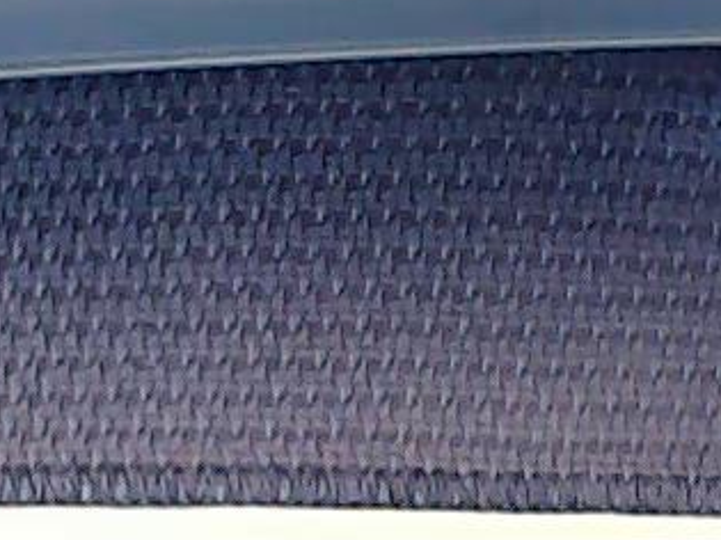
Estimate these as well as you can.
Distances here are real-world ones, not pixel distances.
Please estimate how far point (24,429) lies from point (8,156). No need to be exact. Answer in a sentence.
Going straight from point (24,429) to point (8,156) covers 6 centimeters.
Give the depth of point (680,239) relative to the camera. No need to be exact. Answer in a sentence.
Measured from the camera, point (680,239) is 31 centimeters away.
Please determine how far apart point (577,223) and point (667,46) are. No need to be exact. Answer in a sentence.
The 3D distance between point (577,223) and point (667,46) comes to 4 centimeters.
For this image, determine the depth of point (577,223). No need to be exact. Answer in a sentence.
From where the picture was taken, point (577,223) is about 31 centimeters away.
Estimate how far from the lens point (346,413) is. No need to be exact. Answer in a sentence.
In camera coordinates, point (346,413) has a depth of 32 centimeters.
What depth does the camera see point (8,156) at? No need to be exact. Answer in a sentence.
Point (8,156) lies at roughly 31 centimeters from the camera.
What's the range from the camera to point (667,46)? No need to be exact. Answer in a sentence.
Point (667,46) has a depth from the camera of 31 centimeters.
